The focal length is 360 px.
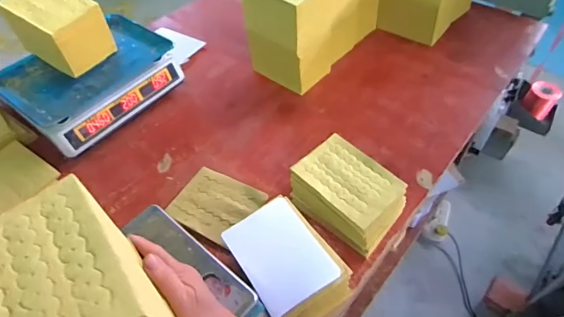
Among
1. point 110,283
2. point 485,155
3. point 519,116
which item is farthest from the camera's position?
point 485,155

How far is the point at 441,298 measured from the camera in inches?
54.92

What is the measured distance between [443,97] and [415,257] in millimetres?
845

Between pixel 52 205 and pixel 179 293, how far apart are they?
14.6 centimetres

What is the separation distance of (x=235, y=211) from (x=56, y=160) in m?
0.383

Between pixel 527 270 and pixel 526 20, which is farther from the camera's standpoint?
pixel 527 270

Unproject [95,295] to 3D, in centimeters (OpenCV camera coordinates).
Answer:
(-13.2, 9.7, 25.9)

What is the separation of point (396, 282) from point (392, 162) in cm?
85.0

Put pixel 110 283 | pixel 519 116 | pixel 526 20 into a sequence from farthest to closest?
pixel 519 116 > pixel 526 20 > pixel 110 283

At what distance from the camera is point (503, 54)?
35.61 inches

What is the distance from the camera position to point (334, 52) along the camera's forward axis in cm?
87.9

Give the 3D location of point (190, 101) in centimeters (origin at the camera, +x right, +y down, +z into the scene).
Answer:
(-21.4, -13.3, 84.8)

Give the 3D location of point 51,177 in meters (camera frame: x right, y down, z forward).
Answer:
(-0.439, 0.036, 0.694)

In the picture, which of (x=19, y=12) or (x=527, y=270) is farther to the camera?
(x=527, y=270)

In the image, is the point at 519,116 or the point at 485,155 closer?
the point at 519,116

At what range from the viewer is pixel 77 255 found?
0.919 ft

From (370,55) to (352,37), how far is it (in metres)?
0.063

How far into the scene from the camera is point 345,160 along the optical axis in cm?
63.7

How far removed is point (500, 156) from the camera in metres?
1.865

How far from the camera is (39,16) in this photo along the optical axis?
69.1cm

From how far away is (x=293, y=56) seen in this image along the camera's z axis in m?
0.783

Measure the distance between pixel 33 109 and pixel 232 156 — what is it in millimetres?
388

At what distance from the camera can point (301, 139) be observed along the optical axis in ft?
2.520
